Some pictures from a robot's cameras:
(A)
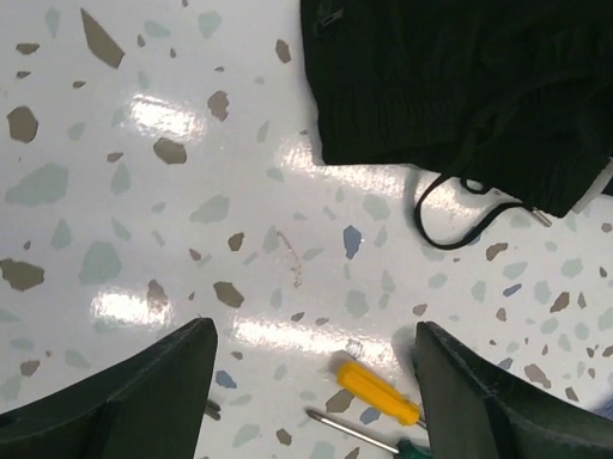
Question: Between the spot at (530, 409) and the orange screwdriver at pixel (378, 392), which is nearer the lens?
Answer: The spot at (530, 409)

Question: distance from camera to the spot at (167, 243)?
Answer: Roughly 28.3 cm

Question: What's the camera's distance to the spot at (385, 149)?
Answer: Roughly 26.7 cm

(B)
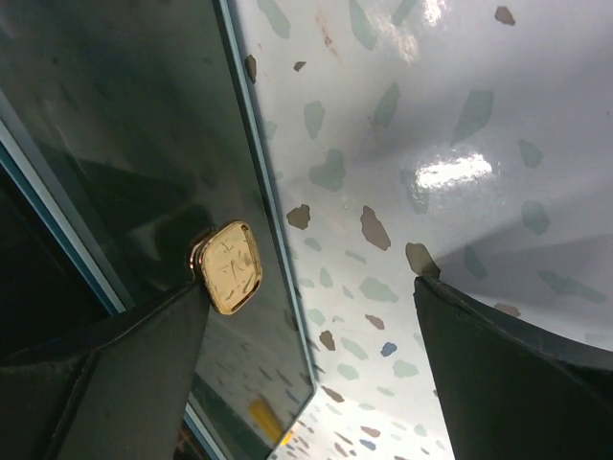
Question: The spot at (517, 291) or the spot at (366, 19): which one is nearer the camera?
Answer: The spot at (366, 19)

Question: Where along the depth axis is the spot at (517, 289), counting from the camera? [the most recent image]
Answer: Roughly 12.8 cm

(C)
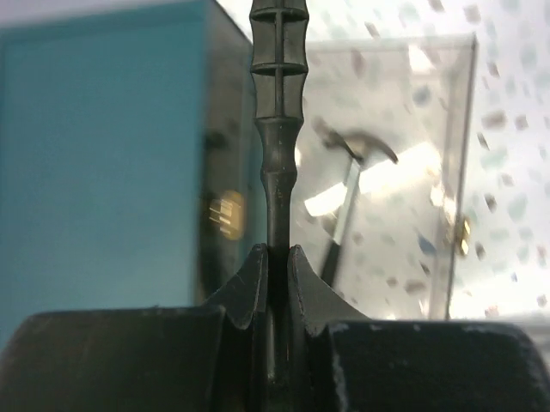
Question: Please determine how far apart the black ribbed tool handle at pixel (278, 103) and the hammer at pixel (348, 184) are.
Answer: Roughly 25.8 cm

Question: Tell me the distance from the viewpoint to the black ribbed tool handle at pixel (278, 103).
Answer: Roughly 12.9 cm

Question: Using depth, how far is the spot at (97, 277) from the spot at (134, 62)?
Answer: Roughly 17.9 cm

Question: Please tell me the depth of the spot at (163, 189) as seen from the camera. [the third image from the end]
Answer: Roughly 28.0 cm

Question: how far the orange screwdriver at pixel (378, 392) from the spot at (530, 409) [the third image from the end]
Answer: Roughly 24.1 cm

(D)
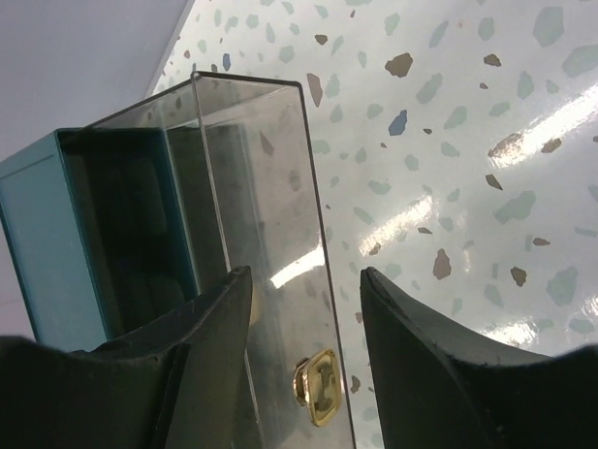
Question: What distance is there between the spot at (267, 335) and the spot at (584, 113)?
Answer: Roughly 20.0 cm

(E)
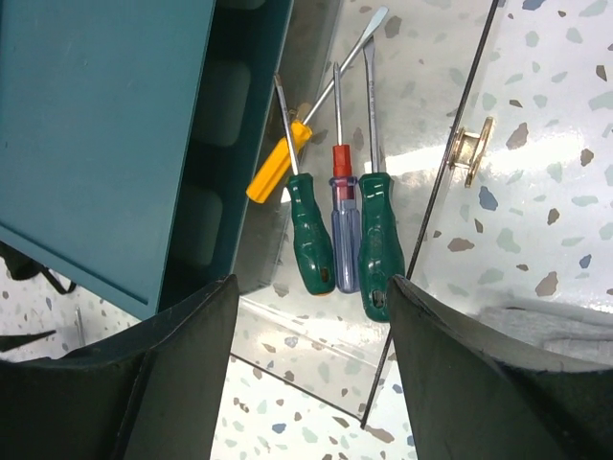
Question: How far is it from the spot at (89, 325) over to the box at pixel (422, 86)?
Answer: Roughly 54.3 cm

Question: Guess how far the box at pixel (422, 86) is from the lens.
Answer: Roughly 32.7 cm

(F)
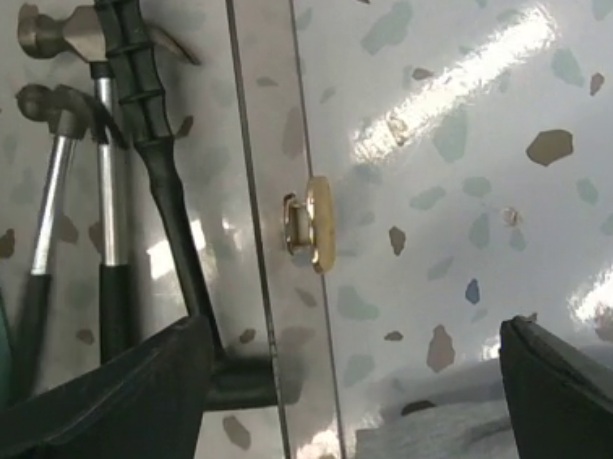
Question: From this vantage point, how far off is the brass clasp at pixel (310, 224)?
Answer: Roughly 25.4 cm

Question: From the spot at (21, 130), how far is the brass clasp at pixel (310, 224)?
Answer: Roughly 17.8 cm

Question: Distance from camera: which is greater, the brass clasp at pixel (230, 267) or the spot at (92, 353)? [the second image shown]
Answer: The brass clasp at pixel (230, 267)

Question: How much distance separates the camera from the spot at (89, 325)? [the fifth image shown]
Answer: Roughly 54.6 cm

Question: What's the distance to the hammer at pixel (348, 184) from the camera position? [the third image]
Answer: Roughly 37.5 cm

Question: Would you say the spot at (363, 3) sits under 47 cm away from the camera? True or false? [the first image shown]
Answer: True

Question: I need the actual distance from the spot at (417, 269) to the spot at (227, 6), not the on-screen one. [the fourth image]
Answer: Roughly 28.7 cm

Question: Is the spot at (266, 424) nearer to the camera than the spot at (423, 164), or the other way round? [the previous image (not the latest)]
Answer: The spot at (423, 164)

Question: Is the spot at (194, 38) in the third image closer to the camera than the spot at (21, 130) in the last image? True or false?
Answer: True

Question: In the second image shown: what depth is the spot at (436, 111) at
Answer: Roughly 10.9 cm

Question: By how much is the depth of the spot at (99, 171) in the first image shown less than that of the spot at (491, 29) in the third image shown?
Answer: 5.9 cm

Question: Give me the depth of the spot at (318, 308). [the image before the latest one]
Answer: Roughly 38.6 cm

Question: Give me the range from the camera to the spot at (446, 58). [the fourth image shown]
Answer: Roughly 23.5 cm

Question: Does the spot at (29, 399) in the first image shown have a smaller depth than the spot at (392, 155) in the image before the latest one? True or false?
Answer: True

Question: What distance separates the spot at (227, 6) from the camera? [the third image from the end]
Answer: Roughly 35.0 cm

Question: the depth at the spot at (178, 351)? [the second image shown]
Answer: Roughly 11.6 cm

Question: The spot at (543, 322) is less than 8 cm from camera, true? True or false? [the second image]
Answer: False

